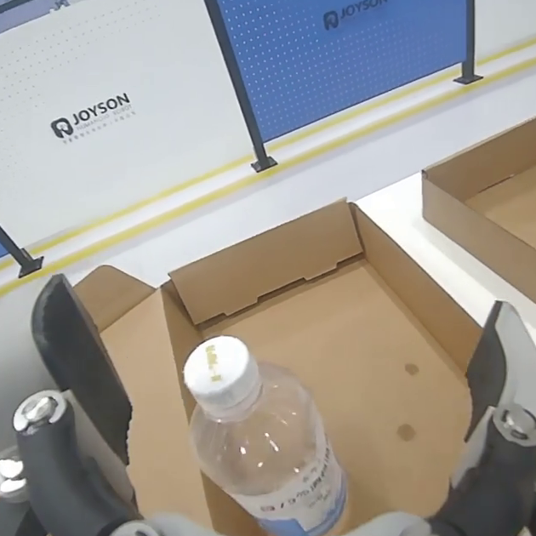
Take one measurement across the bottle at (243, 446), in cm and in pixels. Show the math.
True span ≈ 6.4 cm
Opposite edges: (200, 465), (319, 415)
Apparent span = √((319 − 200)² + (465 − 415)²) = 129 px
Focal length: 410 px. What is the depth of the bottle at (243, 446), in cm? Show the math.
Distance = focal length × true span / apparent span = 410 × 6.4 / 129 = 20.3 cm
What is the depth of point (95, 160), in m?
2.160
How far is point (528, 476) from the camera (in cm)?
7.4
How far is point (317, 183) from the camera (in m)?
2.117
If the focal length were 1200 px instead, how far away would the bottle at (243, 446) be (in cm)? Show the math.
Distance = focal length × true span / apparent span = 1200 × 6.4 / 129 = 59.5 cm
